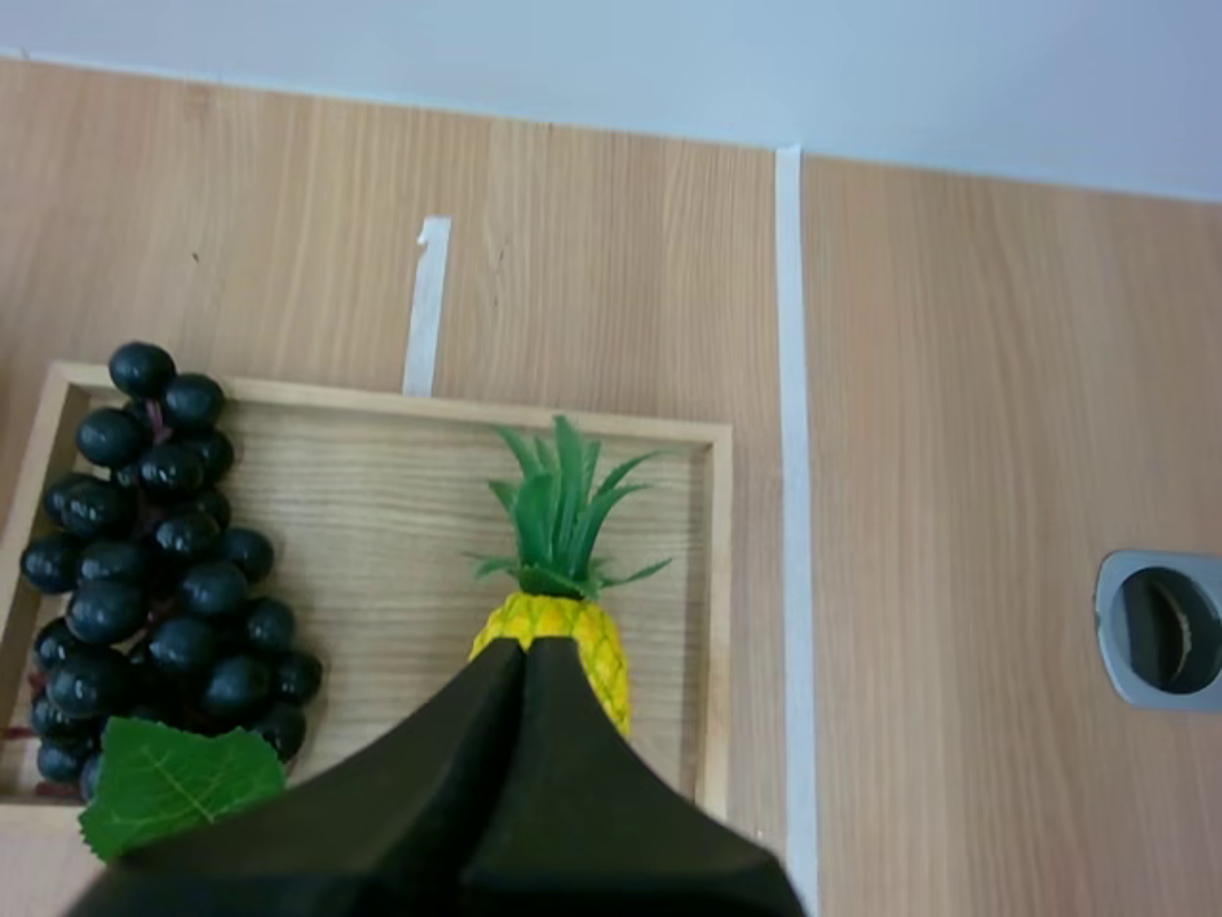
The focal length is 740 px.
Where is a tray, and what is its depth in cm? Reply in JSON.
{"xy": [363, 482], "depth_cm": 29.4}
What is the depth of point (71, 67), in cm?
33.1
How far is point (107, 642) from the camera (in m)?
0.221
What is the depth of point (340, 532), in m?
0.288
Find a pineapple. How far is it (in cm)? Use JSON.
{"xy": [558, 511], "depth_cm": 24.9}
